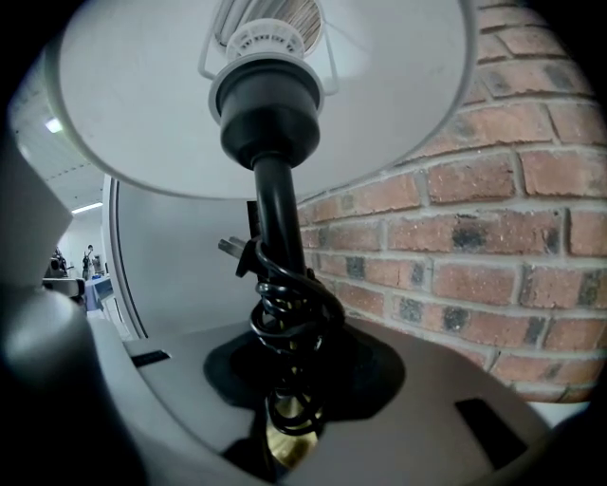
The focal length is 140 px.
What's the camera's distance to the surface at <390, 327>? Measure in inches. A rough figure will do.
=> 8 in
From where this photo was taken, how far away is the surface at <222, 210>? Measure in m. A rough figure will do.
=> 0.48 m
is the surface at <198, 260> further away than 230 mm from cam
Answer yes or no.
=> yes
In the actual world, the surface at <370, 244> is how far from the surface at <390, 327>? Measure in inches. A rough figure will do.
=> 6 in
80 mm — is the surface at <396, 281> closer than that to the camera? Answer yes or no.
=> no
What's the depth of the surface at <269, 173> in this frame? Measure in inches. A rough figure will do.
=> 3 in
